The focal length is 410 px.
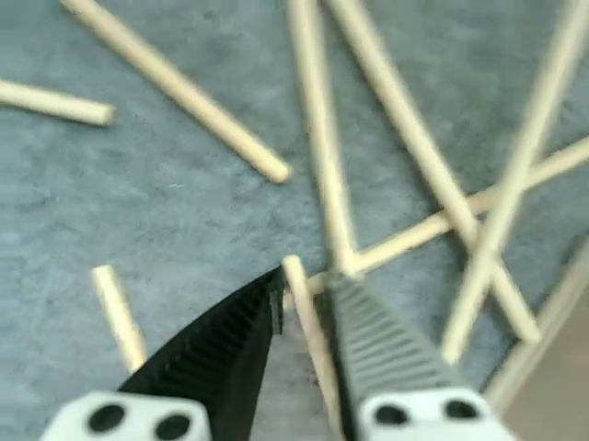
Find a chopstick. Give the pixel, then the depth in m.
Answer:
[312,325], 0.113 m

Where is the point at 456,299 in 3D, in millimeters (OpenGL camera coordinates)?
(44, -22, -114)

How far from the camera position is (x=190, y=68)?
0.327 feet

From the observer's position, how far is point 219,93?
0.101 m

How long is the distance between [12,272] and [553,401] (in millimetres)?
154

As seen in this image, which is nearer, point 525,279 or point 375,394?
point 375,394

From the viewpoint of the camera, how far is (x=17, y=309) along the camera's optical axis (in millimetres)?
111

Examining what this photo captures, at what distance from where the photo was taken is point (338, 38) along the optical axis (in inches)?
3.91

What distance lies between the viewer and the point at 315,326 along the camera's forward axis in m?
0.113

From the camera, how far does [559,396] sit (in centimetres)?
12.0

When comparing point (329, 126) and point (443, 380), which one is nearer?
point (443, 380)

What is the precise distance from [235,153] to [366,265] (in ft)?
0.148

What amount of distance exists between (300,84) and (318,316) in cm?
6.1

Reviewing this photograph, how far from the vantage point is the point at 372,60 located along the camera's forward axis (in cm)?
10.0

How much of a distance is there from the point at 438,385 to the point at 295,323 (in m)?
0.044

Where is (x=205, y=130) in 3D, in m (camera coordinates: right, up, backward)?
(-0.022, 0.022, -0.103)

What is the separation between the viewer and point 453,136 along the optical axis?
105 millimetres
